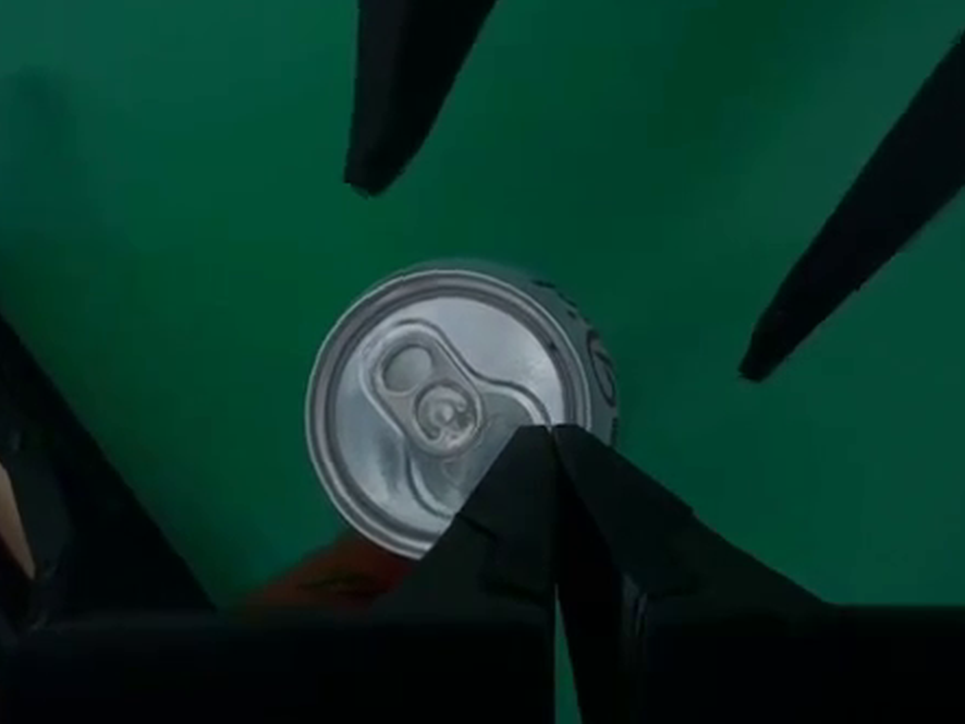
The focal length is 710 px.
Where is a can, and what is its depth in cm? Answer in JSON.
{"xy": [460, 356], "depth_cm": 13.2}
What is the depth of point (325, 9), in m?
0.271
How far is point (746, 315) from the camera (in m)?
0.243
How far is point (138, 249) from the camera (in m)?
0.273
